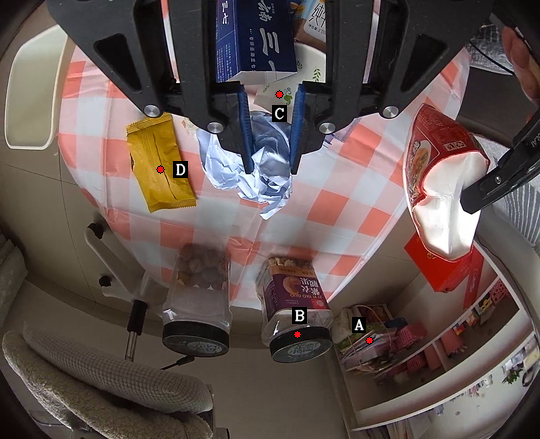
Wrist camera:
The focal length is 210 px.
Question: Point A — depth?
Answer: about 850 millimeters

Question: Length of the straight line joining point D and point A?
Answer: about 1139 millimeters

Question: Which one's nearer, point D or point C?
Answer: point C

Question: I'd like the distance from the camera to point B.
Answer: about 243 millimeters

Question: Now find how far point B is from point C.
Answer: about 280 millimeters

